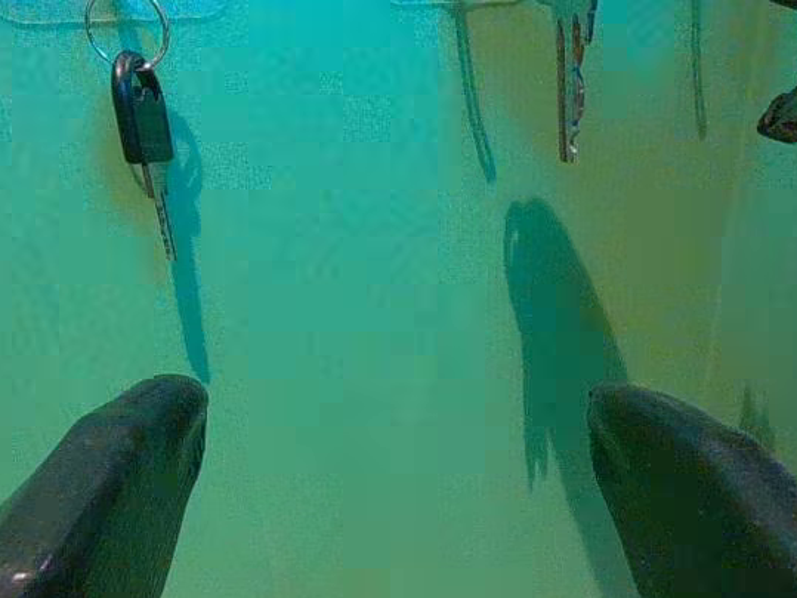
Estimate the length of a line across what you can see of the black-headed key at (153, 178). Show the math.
Physical size ~ 4.7 cm
Edges: (129, 51), (168, 258)
Size in the image = sqrt((168 - 129)**2 + (258 - 51)**2) = 211 px
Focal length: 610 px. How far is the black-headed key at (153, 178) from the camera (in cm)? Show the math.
Depth = focal length * physical size / size in the image = 610 * 4.7 / 211 = 13.6 cm
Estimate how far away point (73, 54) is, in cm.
13.3
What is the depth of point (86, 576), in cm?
6.1
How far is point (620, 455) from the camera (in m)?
0.093
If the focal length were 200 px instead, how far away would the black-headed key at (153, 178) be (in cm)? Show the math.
Depth = focal length * physical size / size in the image = 200 * 4.7 / 211 = 4.5 cm
